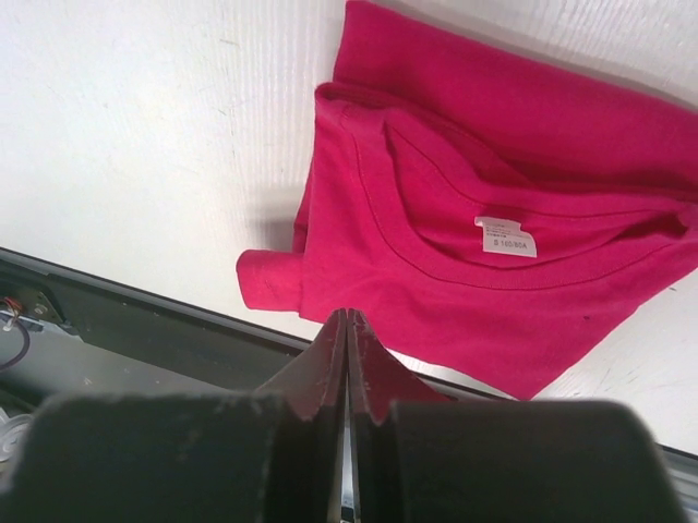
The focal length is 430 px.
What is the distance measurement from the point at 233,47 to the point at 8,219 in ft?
1.087

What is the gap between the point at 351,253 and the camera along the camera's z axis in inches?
10.28

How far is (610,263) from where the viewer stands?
226mm

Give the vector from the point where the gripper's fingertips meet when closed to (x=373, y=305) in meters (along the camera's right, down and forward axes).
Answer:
(0.019, 0.011, 0.166)

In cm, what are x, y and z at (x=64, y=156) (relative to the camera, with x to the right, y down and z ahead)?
(-21.7, -8.4, 32.0)

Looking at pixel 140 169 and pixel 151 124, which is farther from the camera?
pixel 140 169

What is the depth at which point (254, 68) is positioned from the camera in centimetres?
22.8

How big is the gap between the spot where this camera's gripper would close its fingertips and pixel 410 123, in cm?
9.6

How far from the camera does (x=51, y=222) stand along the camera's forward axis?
1.278 ft

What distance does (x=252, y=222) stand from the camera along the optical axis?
0.316 metres

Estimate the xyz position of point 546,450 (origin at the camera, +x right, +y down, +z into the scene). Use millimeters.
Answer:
(15, 14, 31)

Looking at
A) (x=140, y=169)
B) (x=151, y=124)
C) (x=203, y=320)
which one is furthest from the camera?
(x=203, y=320)

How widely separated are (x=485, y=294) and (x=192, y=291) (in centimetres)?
27.6

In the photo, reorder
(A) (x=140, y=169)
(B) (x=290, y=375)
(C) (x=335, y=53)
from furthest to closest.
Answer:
(A) (x=140, y=169)
(C) (x=335, y=53)
(B) (x=290, y=375)

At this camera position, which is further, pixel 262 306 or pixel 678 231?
pixel 262 306

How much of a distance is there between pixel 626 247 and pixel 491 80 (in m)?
0.111

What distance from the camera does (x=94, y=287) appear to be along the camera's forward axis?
460 millimetres

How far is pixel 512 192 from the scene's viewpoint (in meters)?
0.203

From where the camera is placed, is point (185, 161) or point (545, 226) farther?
point (185, 161)

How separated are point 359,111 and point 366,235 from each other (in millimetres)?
84

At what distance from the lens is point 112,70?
0.253 m

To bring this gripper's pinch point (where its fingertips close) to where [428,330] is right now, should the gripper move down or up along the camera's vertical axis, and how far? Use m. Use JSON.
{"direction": "down", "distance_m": 0.028}

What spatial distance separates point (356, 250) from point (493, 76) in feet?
0.394

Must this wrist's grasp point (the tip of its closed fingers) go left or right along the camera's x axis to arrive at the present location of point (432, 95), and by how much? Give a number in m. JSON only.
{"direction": "right", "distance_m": 0.039}

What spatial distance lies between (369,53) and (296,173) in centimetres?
10.1

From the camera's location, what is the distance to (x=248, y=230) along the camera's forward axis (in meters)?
0.323

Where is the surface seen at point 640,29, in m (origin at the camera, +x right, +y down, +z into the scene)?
(0.118, -0.097, 0.171)
